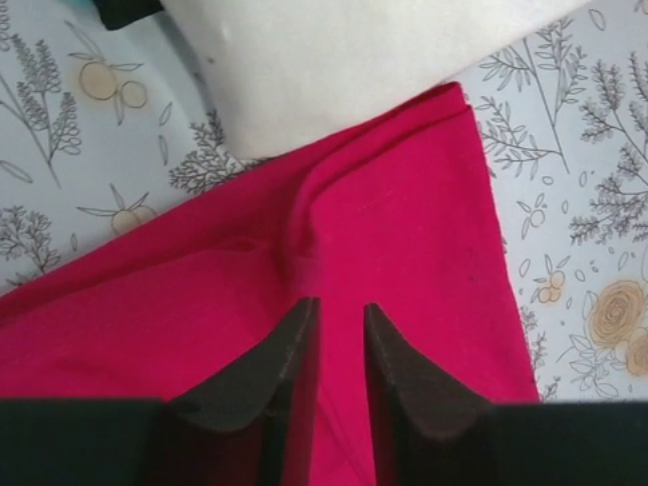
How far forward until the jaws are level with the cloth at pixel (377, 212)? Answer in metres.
Roughly 0.061 metres.
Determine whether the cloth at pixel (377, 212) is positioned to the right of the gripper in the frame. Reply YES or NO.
YES.
